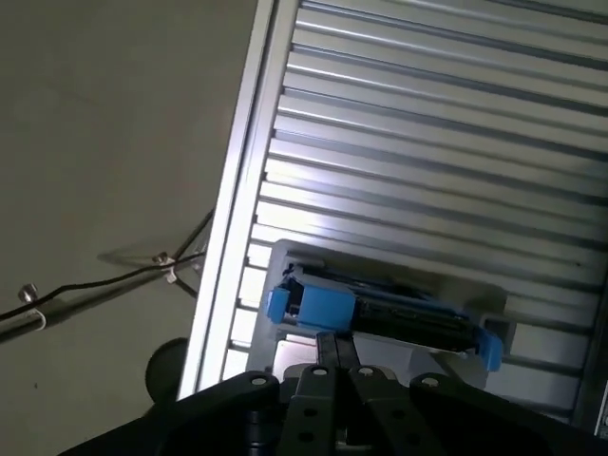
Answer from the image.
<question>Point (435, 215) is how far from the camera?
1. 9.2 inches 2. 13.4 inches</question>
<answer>2. 13.4 inches</answer>
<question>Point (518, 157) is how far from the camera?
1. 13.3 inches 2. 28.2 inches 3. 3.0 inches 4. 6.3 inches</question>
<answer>1. 13.3 inches</answer>
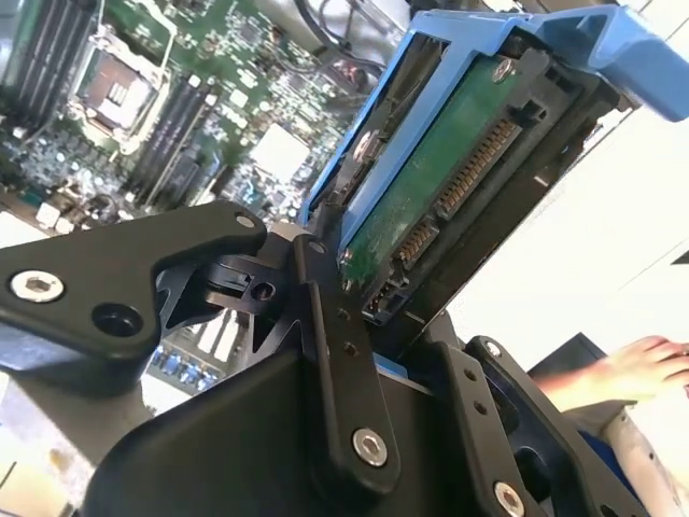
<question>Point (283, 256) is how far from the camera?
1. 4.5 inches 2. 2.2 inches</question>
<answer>1. 4.5 inches</answer>
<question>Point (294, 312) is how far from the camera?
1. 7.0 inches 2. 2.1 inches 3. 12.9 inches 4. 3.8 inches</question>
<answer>4. 3.8 inches</answer>
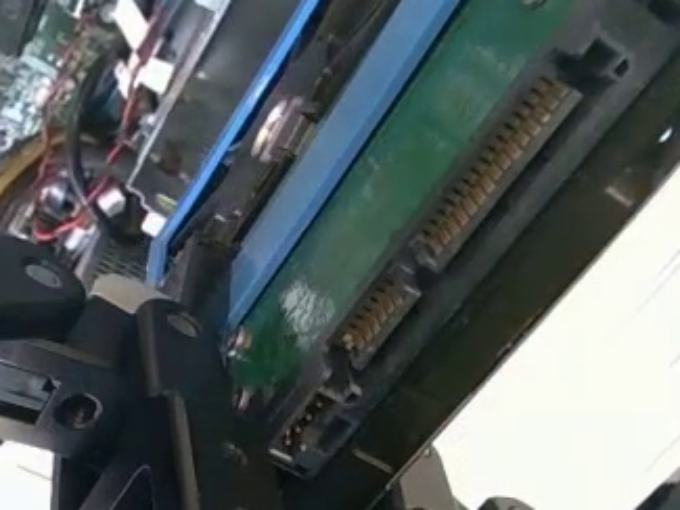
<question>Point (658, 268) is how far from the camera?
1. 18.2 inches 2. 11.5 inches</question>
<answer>1. 18.2 inches</answer>
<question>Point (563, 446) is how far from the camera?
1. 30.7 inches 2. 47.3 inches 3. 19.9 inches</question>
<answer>3. 19.9 inches</answer>
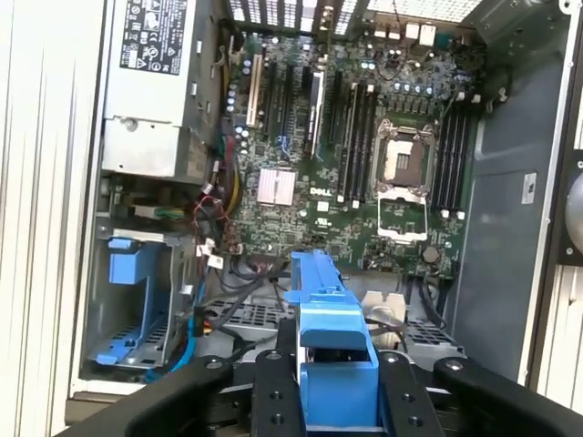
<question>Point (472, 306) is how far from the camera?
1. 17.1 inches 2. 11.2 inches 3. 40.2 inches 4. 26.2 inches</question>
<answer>1. 17.1 inches</answer>
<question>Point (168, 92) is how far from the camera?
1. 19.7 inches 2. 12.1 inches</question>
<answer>2. 12.1 inches</answer>
